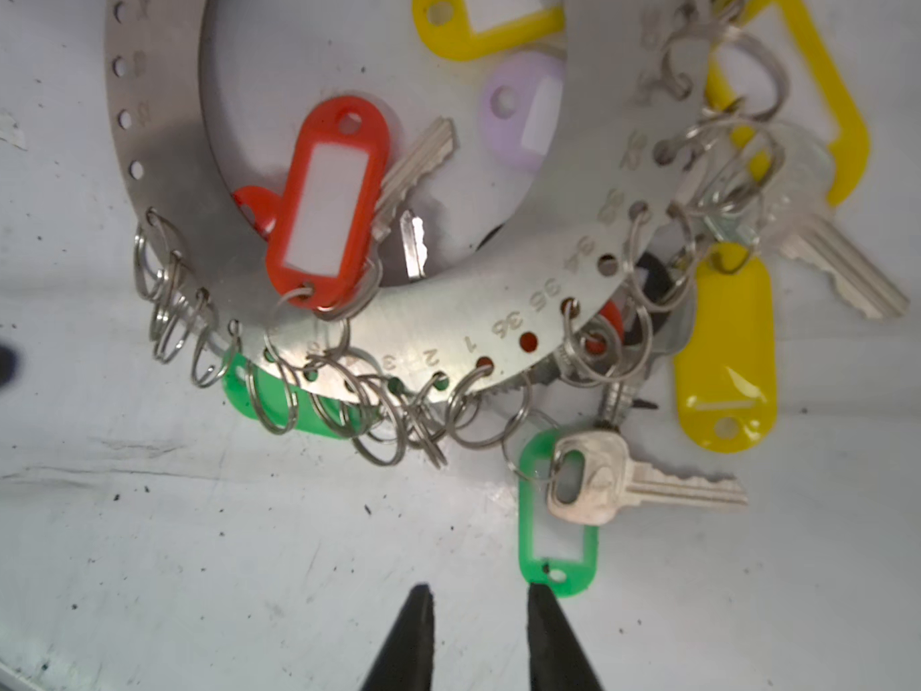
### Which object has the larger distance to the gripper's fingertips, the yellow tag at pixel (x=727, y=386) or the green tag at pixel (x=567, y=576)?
the yellow tag

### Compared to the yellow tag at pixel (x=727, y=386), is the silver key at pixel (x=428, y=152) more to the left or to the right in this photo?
left

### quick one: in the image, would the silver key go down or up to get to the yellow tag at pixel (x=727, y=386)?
down

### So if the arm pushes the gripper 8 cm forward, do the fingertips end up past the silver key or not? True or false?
true

